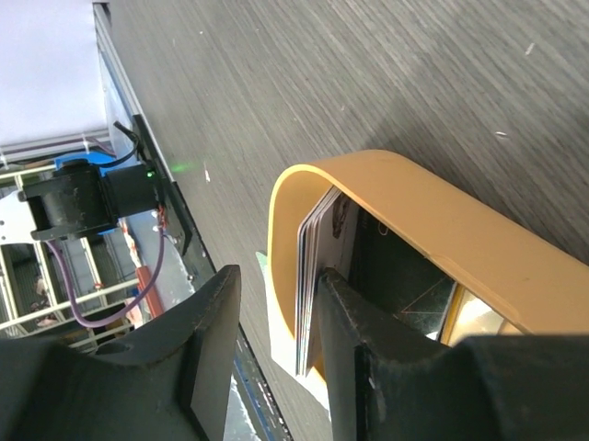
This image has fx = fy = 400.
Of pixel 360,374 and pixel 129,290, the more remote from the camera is pixel 129,290.
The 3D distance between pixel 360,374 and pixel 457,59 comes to 10.9 centimeters.
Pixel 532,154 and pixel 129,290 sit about 416.0 centimeters from each other.
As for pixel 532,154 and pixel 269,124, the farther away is pixel 269,124.
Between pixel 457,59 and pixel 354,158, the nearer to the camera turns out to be pixel 457,59.
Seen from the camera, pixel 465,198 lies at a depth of 13.2 centimeters.
